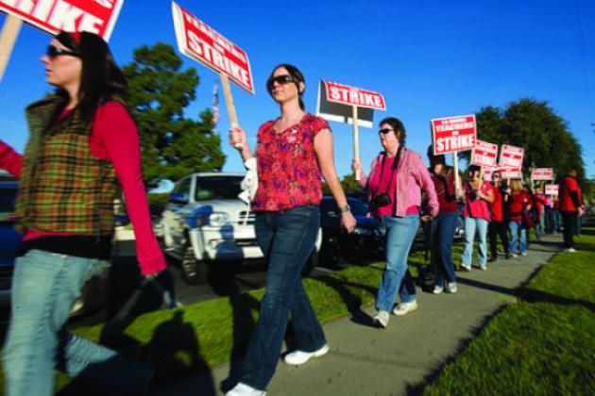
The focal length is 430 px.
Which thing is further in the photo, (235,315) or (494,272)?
(494,272)

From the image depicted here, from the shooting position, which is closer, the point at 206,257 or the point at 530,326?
the point at 530,326

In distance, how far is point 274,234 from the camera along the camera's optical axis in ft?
8.69

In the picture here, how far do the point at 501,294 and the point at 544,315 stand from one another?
48.3 inches

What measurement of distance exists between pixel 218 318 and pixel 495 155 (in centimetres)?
916

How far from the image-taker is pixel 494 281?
20.4ft

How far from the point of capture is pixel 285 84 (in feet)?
8.98

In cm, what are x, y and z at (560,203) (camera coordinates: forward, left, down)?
(1012, -614, 12)

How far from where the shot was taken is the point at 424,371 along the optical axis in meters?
2.87

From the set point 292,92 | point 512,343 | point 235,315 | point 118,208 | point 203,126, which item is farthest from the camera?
point 203,126

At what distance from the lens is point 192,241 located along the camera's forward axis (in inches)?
259

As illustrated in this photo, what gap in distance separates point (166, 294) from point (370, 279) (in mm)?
2838

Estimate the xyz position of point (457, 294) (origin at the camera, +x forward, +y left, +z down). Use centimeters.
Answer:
(530, -196, 118)

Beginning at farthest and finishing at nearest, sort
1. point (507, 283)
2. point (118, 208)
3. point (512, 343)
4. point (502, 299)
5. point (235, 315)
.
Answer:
1. point (507, 283)
2. point (502, 299)
3. point (235, 315)
4. point (512, 343)
5. point (118, 208)

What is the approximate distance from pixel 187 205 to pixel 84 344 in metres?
5.31

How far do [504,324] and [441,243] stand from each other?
5.17ft

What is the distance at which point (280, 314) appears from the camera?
2482mm

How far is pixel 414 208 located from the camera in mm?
4055

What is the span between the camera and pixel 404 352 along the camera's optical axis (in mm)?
3262

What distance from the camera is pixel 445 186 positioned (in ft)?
18.3

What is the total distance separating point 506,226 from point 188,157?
25.3 m

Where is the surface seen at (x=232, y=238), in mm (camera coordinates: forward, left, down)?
(6582, 983, 610)
